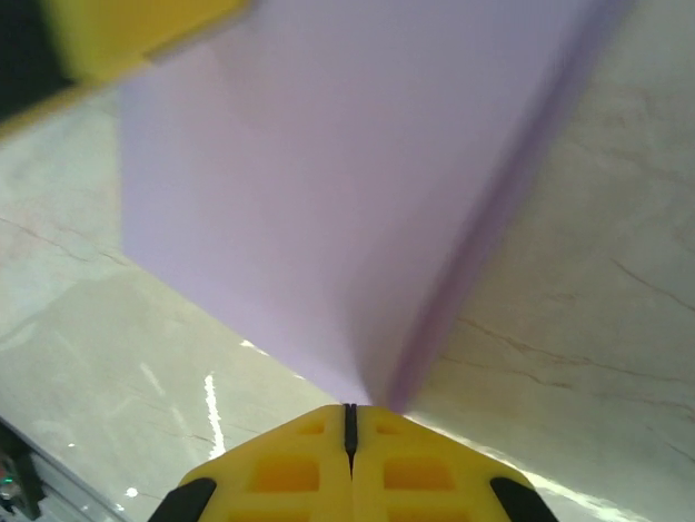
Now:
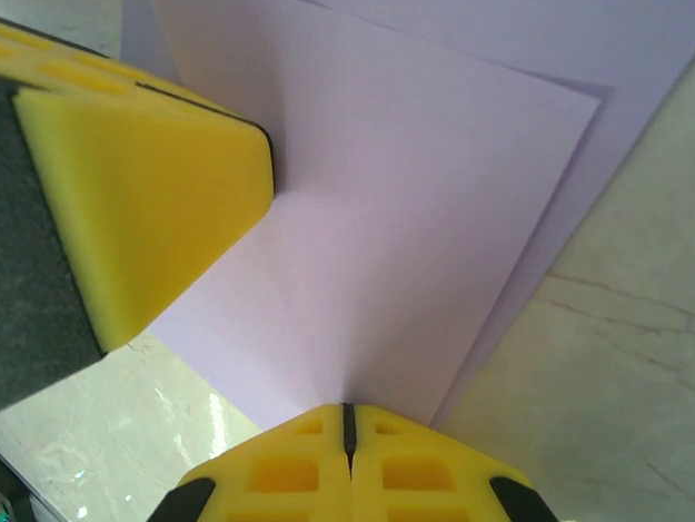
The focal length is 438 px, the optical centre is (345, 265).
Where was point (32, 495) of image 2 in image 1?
[34, 453]
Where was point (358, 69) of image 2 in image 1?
out of view
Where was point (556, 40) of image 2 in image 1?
out of view
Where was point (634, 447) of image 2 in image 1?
[605, 251]
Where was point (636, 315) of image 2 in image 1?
[601, 108]
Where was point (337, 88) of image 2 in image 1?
out of view
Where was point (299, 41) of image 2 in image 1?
out of view
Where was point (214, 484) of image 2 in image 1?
on the gripper
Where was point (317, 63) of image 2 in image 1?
out of view
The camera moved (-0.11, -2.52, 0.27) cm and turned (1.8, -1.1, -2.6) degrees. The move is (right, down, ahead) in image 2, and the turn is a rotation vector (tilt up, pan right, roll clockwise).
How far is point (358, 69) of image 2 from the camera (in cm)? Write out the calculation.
In image 1: out of view, so can't triangulate
Depth ~ 6.8 cm
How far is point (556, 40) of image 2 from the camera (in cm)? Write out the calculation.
In image 1: out of view, so can't triangulate
Depth ~ 5.3 cm
